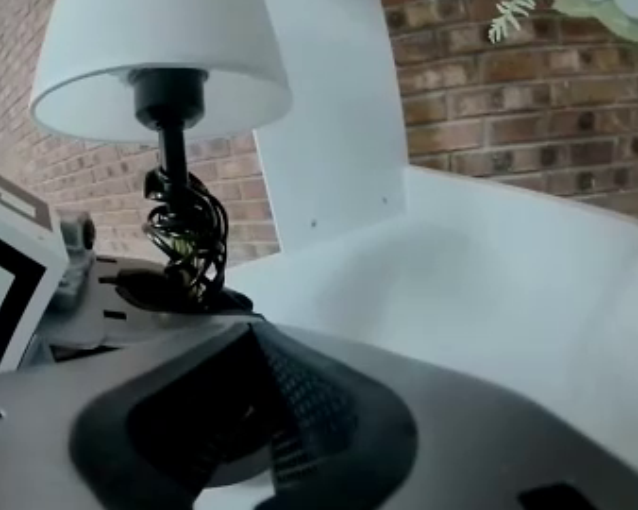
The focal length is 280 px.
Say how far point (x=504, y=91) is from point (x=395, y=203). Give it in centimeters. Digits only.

29.7

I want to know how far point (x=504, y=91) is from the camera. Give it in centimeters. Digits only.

43.4

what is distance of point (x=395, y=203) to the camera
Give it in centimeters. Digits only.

46.4

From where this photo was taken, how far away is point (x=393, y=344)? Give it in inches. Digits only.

10.2

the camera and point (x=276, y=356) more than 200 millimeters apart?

No.

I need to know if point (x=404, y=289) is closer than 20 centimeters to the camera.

No.

